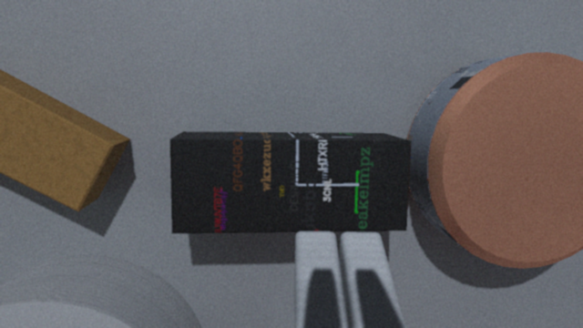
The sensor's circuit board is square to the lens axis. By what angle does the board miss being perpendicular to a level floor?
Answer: ~80 degrees
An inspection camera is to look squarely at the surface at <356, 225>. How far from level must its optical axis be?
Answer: ~87 degrees
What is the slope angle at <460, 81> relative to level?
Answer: ~89 degrees
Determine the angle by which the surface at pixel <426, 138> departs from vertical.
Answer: ~0 degrees
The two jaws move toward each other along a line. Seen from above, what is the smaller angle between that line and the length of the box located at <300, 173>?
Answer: ~0 degrees
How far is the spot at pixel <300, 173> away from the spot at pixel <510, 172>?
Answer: ~8.1 centimetres
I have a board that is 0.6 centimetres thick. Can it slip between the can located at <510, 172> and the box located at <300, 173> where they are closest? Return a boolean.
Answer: True
